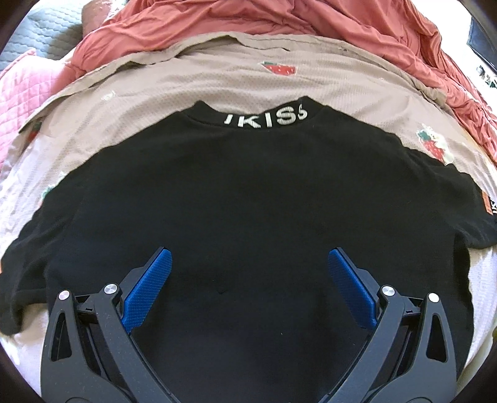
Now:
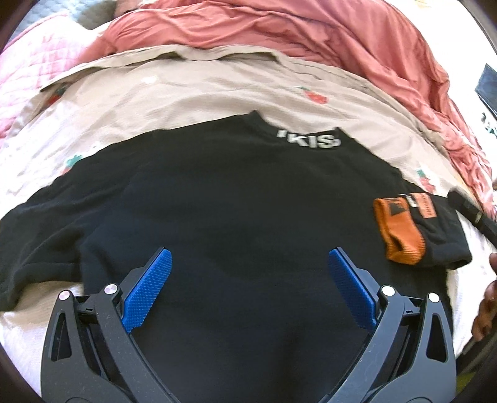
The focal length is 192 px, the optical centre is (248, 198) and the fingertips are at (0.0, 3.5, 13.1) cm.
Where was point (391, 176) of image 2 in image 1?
[386, 143]
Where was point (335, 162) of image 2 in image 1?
[301, 140]
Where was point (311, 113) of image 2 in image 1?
[275, 88]
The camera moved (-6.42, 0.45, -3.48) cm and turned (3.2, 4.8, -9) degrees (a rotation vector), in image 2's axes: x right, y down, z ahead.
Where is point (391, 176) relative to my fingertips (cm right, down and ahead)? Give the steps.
Match in image 1: (386, 143)
Lens distortion: too large to triangulate
Depth ~ 21.8 cm
Right of the camera ~ 20.7 cm
Down from the camera ~ -3.2 cm
From the fingertips = (right, down, depth) - fingertips = (20.7, -3.2, 21.8) - (0.0, 3.5, 13.1) = (20.7, -6.7, 8.7) cm
Between the fingers? no
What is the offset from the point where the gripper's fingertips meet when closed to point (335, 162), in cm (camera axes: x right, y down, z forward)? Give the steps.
Match in image 1: (301, 140)
Lens distortion: too large to triangulate
Depth ~ 21.2 cm
Right of the camera ~ 10.6 cm
Down from the camera ~ -4.3 cm
From the fingertips = (right, down, depth) - fingertips = (10.6, -4.3, 21.2) - (0.0, 3.5, 13.1) = (10.6, -7.8, 8.1) cm
Between the fingers? no
